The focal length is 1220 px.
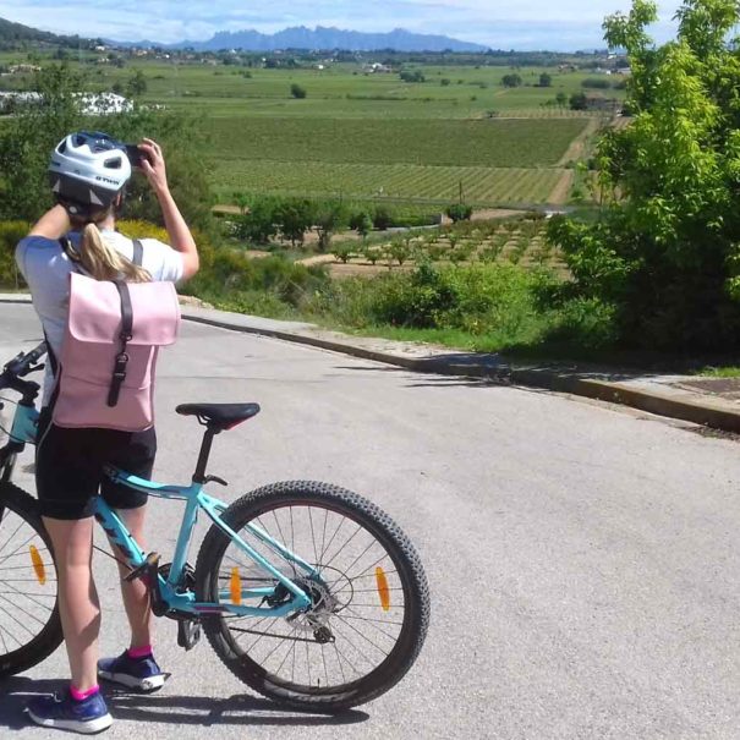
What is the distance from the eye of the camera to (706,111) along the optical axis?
11.9 metres

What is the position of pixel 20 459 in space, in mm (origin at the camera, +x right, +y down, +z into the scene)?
(-2235, 570, 7809)

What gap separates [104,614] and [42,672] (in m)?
0.66

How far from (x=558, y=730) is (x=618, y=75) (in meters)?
11.8

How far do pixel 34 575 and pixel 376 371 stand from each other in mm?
10394

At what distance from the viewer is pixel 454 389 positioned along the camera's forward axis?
1195 centimetres

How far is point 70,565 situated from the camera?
381cm

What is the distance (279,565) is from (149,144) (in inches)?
55.7

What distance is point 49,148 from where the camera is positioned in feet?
164

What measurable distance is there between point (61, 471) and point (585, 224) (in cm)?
1051

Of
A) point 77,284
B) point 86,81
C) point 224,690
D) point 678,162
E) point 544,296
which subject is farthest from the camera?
point 86,81

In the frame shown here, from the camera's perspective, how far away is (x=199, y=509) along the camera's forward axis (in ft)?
14.2

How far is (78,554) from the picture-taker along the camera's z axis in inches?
150

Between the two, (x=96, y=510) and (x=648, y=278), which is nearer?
(x=96, y=510)

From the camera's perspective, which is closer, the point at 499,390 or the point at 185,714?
the point at 185,714

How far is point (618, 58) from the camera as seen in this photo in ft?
47.3

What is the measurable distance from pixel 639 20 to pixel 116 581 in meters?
9.57

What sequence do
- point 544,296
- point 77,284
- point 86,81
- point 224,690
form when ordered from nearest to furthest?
point 77,284 → point 224,690 → point 544,296 → point 86,81

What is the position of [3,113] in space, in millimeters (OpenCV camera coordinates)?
(-15142, -10599, 50438)

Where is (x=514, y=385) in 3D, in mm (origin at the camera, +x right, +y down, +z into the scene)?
(1430, 158, 12109)

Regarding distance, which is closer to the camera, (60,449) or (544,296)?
(60,449)

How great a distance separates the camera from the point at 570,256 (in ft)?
42.8

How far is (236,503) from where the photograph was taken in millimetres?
3965
